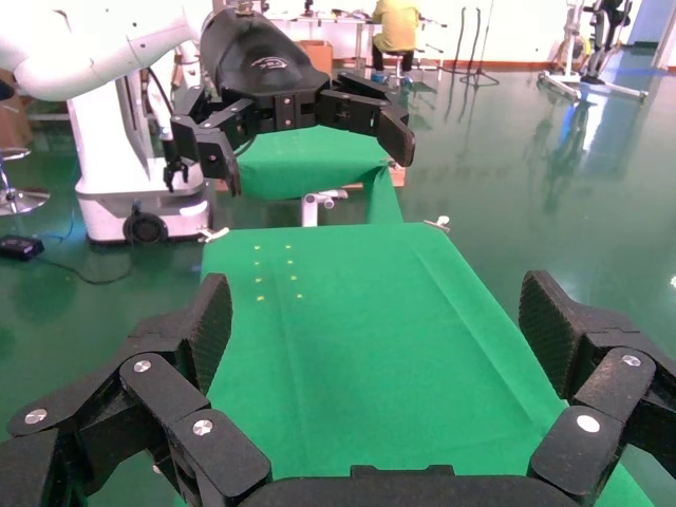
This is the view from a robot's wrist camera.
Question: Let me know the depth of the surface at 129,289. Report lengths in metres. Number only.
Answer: 1.607

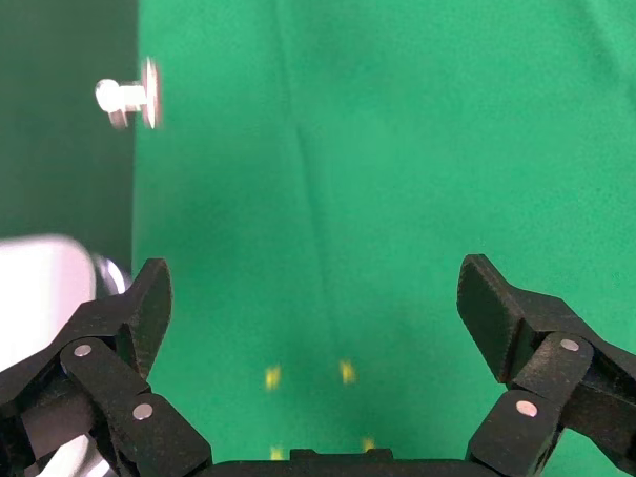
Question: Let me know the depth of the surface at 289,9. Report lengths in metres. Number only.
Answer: 0.518

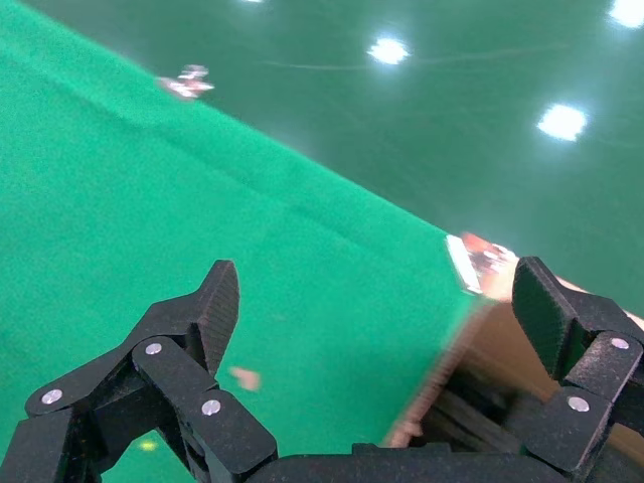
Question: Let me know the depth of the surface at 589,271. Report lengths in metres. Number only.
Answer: 0.501

